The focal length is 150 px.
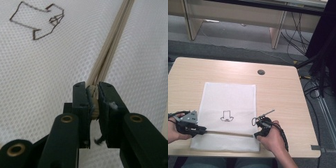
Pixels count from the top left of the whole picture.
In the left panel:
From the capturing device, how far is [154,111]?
15.5 cm

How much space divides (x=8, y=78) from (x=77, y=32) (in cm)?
9.9

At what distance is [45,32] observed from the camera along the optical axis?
0.19m

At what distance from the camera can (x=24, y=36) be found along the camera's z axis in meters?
0.18

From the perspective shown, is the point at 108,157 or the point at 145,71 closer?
the point at 108,157

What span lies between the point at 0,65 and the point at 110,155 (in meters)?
0.14

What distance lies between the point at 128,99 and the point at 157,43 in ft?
0.29

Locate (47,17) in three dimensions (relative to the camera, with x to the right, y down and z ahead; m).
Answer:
(-0.048, -0.086, 0.196)

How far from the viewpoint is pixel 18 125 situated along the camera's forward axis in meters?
0.14

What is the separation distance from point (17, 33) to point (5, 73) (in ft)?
0.18

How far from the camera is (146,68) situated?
0.580ft

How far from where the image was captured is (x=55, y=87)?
0.16 metres

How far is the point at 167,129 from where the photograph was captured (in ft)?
0.49

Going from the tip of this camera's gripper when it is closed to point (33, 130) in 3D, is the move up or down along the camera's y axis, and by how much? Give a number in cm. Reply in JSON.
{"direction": "down", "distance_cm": 3.5}

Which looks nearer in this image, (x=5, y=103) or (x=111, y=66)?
(x=5, y=103)

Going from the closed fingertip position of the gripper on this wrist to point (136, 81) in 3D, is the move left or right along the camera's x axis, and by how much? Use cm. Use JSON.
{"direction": "right", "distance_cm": 5.1}

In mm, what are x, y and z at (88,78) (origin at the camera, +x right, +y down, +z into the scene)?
(5, -6, 163)

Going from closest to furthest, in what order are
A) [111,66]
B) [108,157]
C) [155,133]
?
[155,133]
[108,157]
[111,66]

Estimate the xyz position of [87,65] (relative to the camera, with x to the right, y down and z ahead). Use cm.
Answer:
(0.3, -2.1, 17.2)

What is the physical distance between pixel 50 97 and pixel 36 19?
10.8 cm

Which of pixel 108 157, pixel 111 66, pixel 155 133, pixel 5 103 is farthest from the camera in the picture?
pixel 111 66

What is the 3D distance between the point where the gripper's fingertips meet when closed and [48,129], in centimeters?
5.7

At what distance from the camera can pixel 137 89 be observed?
0.538ft

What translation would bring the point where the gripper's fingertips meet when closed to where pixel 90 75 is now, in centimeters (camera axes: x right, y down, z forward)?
(0.1, -1.7, 5.1)

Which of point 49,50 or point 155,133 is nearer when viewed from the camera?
point 155,133

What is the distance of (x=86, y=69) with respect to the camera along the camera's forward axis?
0.554 ft

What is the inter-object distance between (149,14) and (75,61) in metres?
0.12
